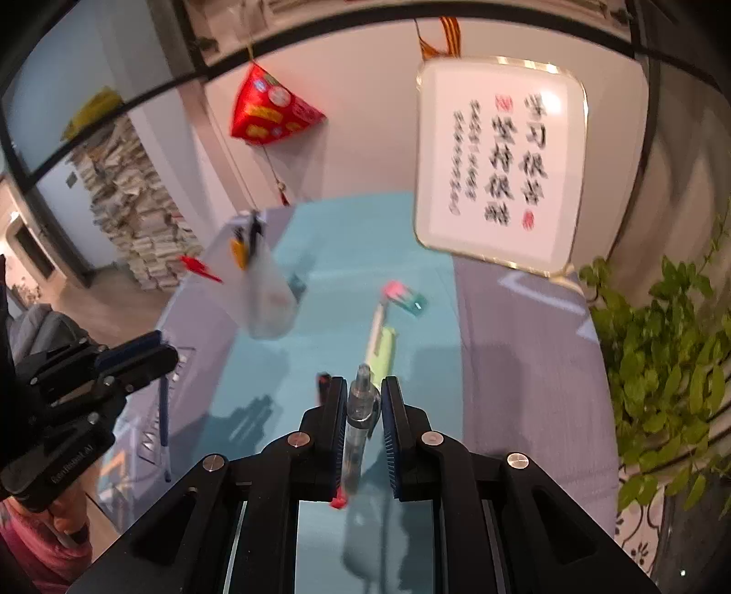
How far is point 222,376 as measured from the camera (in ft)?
0.92

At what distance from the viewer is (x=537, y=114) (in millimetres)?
195

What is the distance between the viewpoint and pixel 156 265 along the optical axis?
3.774 feet

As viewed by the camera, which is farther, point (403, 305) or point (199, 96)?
point (199, 96)

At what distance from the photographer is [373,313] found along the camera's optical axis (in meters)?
0.29

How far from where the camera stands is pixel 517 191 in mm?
247

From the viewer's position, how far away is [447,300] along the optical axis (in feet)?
0.92

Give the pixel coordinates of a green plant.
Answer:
(667, 347)

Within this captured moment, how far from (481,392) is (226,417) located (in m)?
0.24

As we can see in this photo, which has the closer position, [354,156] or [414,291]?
[414,291]

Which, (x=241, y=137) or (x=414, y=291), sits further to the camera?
(x=241, y=137)

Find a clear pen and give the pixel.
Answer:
[355, 434]

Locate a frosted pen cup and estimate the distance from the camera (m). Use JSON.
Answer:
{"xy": [267, 302], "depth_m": 0.269}

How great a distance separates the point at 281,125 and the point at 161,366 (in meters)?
0.51

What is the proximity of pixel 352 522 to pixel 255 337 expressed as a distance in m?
0.21

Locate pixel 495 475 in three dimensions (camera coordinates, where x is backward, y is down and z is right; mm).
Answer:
(-63, 46, 37)

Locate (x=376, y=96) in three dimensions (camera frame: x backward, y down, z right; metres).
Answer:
(-0.453, -0.441, 0.028)

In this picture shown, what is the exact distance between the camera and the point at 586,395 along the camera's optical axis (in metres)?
0.18

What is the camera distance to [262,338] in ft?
0.98

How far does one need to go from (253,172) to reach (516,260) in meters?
0.68
